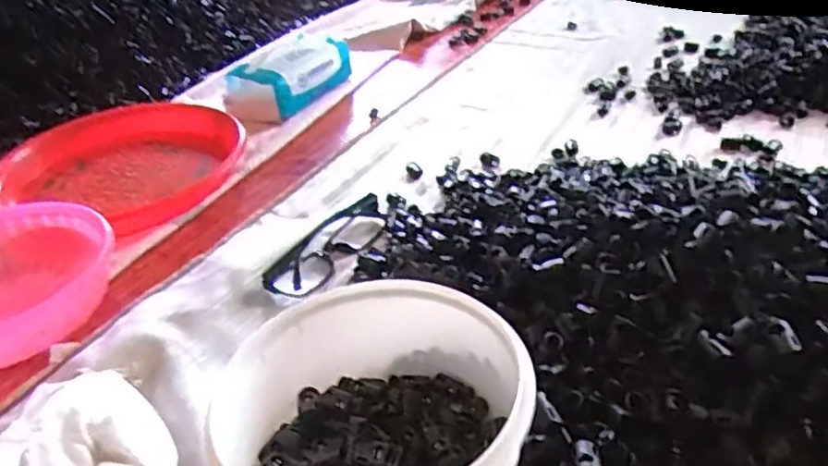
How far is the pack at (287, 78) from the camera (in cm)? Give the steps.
Endpoints: (227, 111), (349, 49)
Real size ≈ 17.5 cm
Size in the image = √((349 - 227)² + (111 - 49)²) = 137 px
Focal length ≈ 650 px
Distance from the camera = focal length · real size / size in the image = 650 · 17.5 / 137 = 83.0 cm
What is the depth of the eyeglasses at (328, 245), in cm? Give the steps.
Endpoints: (266, 290), (378, 199)
Real size ≈ 12.2 cm
Size in the image = √((378 - 266)² + (290 - 199)²) = 144 px
Distance from the camera = focal length · real size / size in the image = 650 · 12.2 / 144 = 55.1 cm
